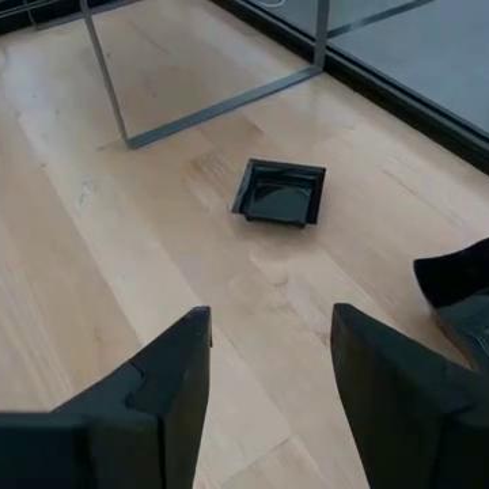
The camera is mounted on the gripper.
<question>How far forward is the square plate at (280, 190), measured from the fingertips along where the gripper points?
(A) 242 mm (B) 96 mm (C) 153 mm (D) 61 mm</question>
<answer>A</answer>
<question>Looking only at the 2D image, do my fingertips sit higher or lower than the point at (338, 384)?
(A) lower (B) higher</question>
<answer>B</answer>
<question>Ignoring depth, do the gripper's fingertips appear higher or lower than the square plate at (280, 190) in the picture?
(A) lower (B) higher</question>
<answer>A</answer>
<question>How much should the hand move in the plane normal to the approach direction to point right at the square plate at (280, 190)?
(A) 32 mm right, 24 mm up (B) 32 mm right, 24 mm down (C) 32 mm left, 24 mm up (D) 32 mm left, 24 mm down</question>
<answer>B</answer>
